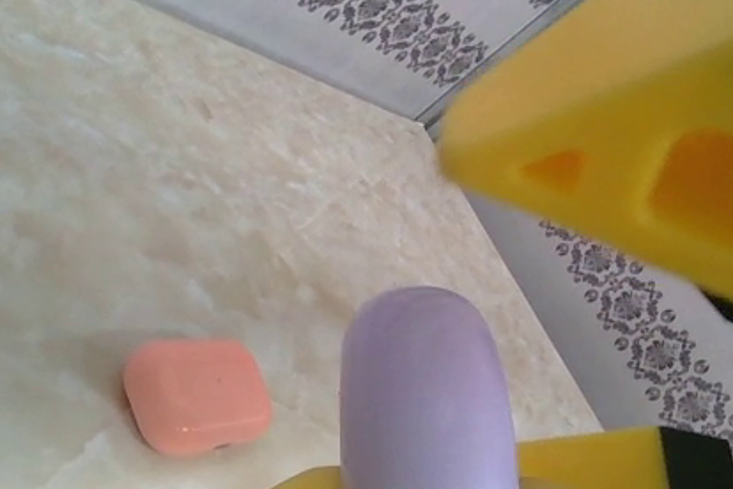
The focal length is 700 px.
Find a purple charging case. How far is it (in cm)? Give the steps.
Location: (422, 486)
Opposite edges: (342, 485), (519, 481)
Size in pixels = √((519 − 342)² + (485 − 481)²) = 177 px
True size ≈ 1.9 cm
Distance from the camera = focal length × true size / size in pixels = 700 × 1.9 / 177 = 7.5 cm
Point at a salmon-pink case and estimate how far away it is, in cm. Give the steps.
Location: (193, 394)
Opposite edges: (188, 338), (207, 452)
Size in pixels = √((207 − 188)² + (452 − 338)²) = 116 px
True size ≈ 4.4 cm
Distance from the camera = focal length × true size / size in pixels = 700 × 4.4 / 116 = 26.6 cm
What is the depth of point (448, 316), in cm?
8.2
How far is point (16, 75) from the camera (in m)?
0.31
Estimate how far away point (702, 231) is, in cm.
6.2
